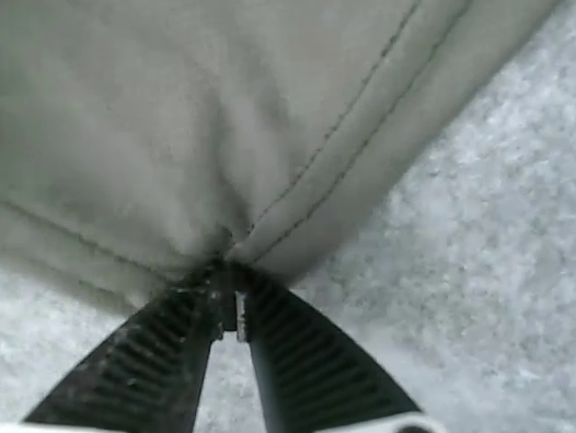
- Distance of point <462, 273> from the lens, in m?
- About 0.132 m.
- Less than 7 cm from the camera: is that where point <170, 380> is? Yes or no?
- No
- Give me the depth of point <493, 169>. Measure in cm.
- 11.7 cm or so.
